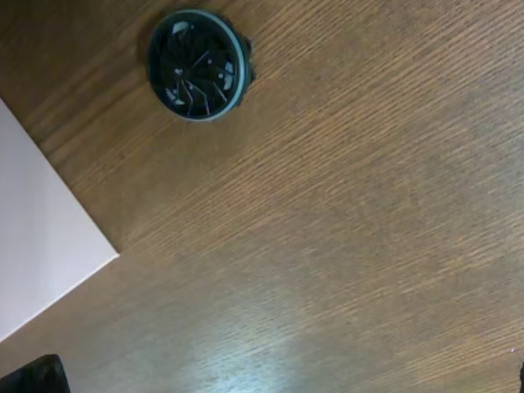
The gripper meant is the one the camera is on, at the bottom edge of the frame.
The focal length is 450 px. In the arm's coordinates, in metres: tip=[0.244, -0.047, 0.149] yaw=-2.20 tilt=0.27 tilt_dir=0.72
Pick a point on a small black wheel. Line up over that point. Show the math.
Small black wheel: pixel (201, 74)
Spot straight below the gripper: (363, 176)
Gap right in the image ≈ -0.080 m
Gap up in the image ≈ 0.052 m
Image right, in the arm's axes = (cos(yaw), sin(yaw)) = (cos(-2.20), sin(-2.20)) = (-0.589, -0.808)
Image up, in the arm's axes = (-sin(yaw), cos(yaw)) = (0.808, -0.589)
Move = gap right × image right + gap up × image up = -0.080 × (-0.589, -0.808) + 0.052 × (0.808, -0.589) = (0.089, 0.034) m
Target = tip + move = (0.244, -0.047) + (0.089, 0.034) = (0.333, -0.013) m
Length of the move = √(0.089² + 0.034²) = 0.095 m
Lined up before the move (within 0.02 m)? 0.095 ≥ 0.02, so no
